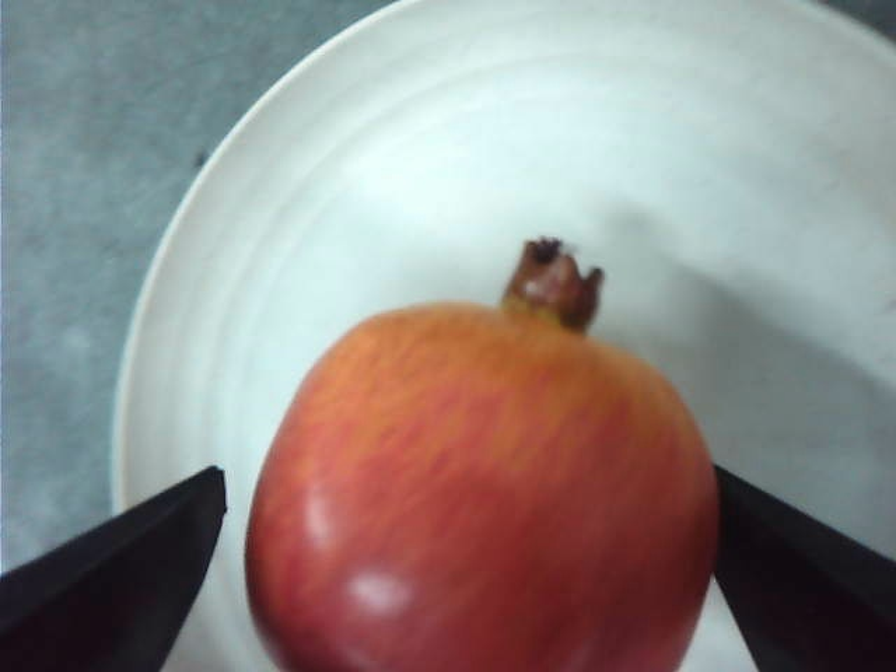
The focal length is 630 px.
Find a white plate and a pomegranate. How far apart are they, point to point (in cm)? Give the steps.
White plate: pixel (704, 143), depth: about 12.6 cm
Pomegranate: pixel (486, 489), depth: about 7.8 cm
Offset across the image: about 7.3 cm
Depth offset = 12.6 - 7.8 = 4.8 cm
Distance = sqrt(offset across the image^2 + depth offset^2) = sqrt(7.3^2 + 4.8^2) = 8.7 cm
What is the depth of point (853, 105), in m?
0.111
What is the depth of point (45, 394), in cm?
21.3
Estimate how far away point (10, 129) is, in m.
0.226
